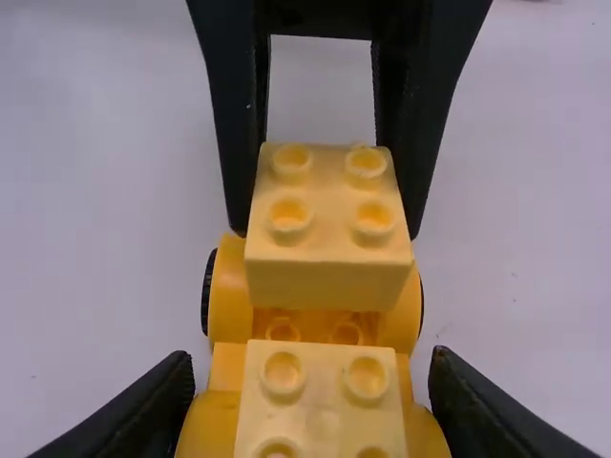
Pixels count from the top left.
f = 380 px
Suppose the yellow block at pixel (329, 245) and the dark wheel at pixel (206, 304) swapped positions. From the camera's view, which side of the dark wheel would the yellow block at pixel (329, 245) sit on, right or left?
(A) left
(B) right
=> (A)
To move the view from the dark wheel over to the yellow block at pixel (329, 245), should the camera pan left or right?
(A) left
(B) right
=> (B)
